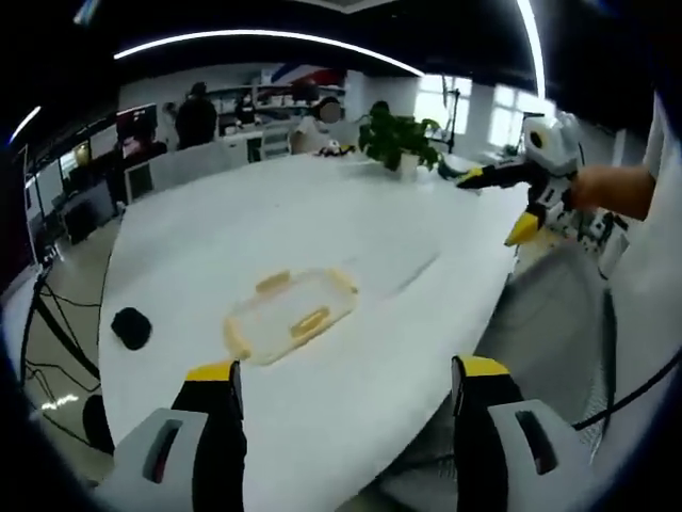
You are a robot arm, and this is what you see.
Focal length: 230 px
[INFO] farther object (the potted plant at x=394, y=137 | the white table at x=320, y=213): The potted plant
[INFO] the point at x=313, y=73 depth estimate: 403.5 cm
[INFO] line length the point at x=515, y=398 to the point at x=481, y=330: 28.3 cm
[INFO] distance from the potted plant at x=394, y=137 to the white table at x=320, y=213: 44.7 cm
[INFO] distance from camera to the point at x=480, y=346: 27.7 cm
[INFO] farther from viewpoint the point at x=486, y=88 vs the point at x=244, y=405: The point at x=486, y=88
[INFO] dist the point at x=480, y=346 to the point at x=486, y=156: 506.5 cm
[INFO] distant one of the point at x=515, y=398, the point at x=486, y=156: The point at x=486, y=156
